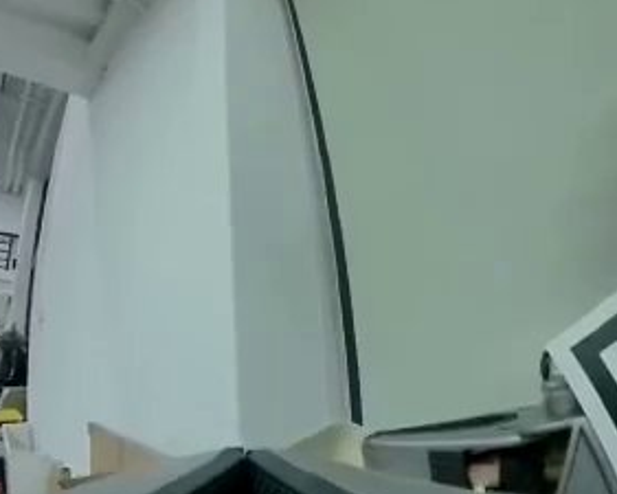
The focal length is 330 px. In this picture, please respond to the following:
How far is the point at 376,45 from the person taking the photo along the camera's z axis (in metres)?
0.67

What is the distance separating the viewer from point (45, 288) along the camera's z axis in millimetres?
1487

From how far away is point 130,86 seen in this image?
1085 millimetres

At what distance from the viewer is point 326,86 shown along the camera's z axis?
73.4cm

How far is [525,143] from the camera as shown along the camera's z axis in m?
0.46

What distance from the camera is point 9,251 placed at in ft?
14.54

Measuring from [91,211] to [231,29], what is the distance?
2.774 ft

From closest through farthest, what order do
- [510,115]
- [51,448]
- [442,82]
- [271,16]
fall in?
[510,115] < [442,82] < [271,16] < [51,448]

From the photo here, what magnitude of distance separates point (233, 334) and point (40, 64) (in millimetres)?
1903

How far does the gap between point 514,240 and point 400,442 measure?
38.4 cm

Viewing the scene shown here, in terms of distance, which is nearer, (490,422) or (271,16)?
(490,422)

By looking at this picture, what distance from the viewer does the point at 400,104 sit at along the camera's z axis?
60.9 cm

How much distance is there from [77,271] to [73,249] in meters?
0.17

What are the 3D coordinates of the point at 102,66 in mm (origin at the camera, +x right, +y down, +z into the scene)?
(-1112, -1065, 1556)

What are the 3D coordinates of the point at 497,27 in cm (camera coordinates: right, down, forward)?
(34.4, -39.1, 52.2)

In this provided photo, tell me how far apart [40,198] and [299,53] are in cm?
607.4

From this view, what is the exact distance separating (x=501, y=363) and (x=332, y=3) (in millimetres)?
890

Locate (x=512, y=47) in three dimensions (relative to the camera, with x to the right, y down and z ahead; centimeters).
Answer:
(35.2, -33.9, 50.0)

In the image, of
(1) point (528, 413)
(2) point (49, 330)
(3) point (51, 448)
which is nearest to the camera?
(1) point (528, 413)

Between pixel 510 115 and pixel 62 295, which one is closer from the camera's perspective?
pixel 510 115

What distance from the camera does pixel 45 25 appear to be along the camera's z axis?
1313 millimetres

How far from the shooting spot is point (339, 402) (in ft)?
1.74
